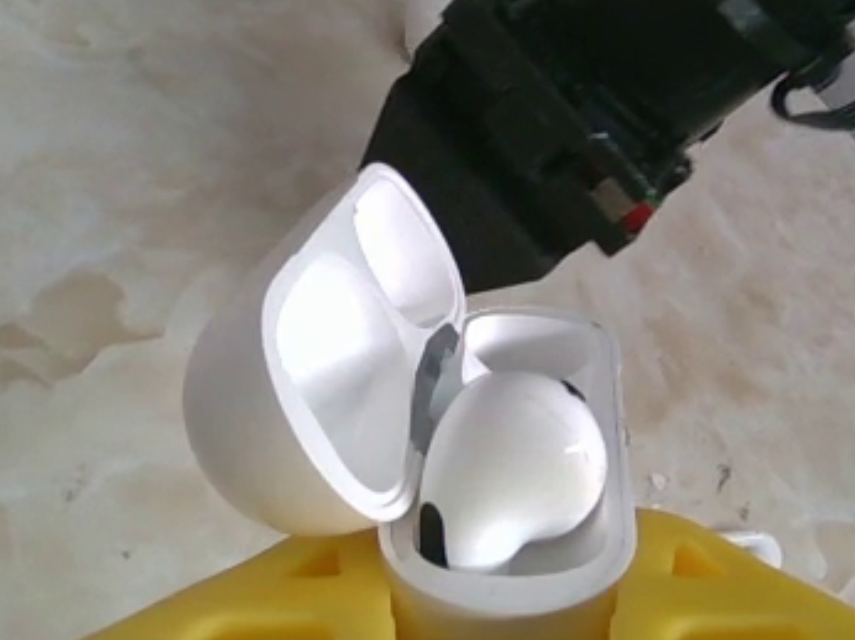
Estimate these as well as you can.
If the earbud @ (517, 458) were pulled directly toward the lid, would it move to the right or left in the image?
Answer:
left
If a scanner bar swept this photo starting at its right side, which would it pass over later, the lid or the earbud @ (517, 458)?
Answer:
the lid
